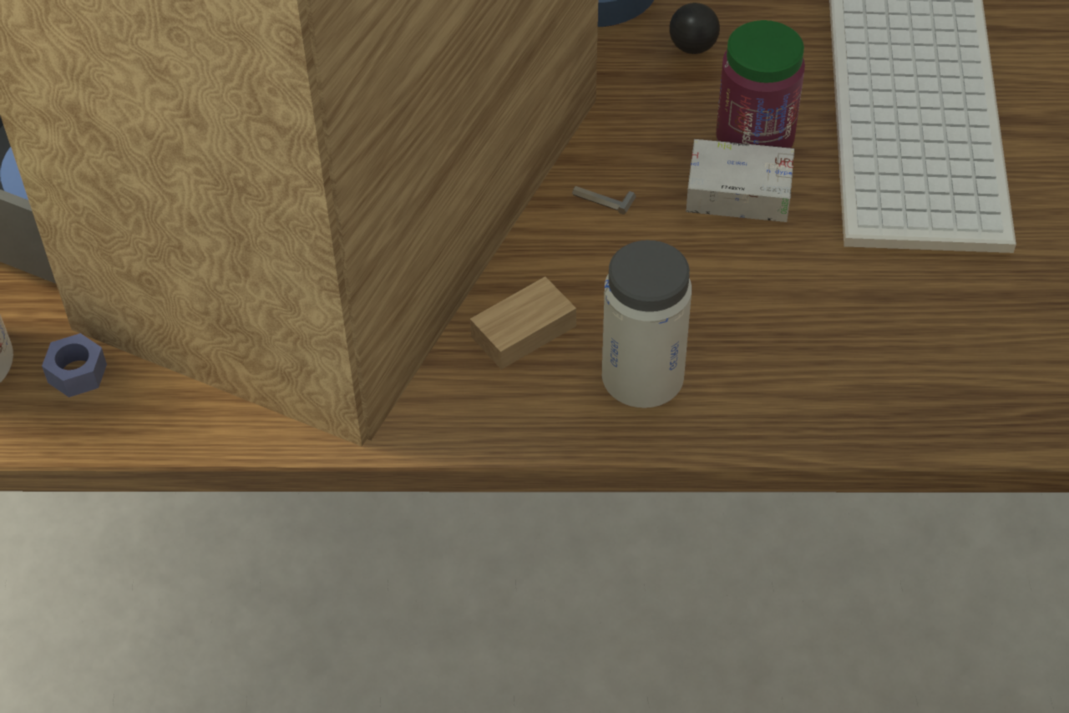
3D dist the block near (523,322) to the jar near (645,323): 0.13 metres
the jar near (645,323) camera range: 1.25 metres
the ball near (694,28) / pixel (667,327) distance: 0.38 metres
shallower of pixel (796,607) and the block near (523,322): The block near (523,322)
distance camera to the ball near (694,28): 1.53 metres
